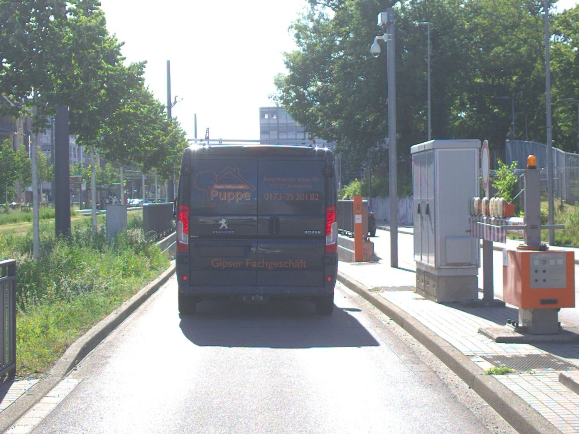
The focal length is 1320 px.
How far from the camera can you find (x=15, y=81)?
922 inches

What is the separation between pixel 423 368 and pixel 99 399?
314cm

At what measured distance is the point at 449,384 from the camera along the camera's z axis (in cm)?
1069

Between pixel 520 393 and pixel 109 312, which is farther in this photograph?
pixel 109 312

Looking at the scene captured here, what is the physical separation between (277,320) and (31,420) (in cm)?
744

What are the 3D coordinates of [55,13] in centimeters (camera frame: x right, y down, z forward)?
(-421, -364, 2372)

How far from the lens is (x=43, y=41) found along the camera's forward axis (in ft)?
75.9

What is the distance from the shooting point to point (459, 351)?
38.6ft

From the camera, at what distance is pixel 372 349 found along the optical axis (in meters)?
13.0

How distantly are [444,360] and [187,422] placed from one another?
3.88 metres

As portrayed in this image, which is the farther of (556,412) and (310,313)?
(310,313)

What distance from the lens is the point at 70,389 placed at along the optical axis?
1007cm

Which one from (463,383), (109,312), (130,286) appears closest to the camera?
(463,383)

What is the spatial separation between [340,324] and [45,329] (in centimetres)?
375

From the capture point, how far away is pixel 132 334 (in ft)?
46.4

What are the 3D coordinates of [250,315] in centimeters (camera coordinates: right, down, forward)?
(-48, 121, 1640)

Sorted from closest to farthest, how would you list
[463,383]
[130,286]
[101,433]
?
[101,433] → [463,383] → [130,286]

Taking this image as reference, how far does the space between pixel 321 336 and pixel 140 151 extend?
29820 millimetres

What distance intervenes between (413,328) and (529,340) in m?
2.57

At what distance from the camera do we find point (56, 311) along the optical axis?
13.5m

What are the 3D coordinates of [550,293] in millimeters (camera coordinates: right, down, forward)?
(2447, 716, 12424)

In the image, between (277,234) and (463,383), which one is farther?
(277,234)

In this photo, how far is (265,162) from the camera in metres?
15.9
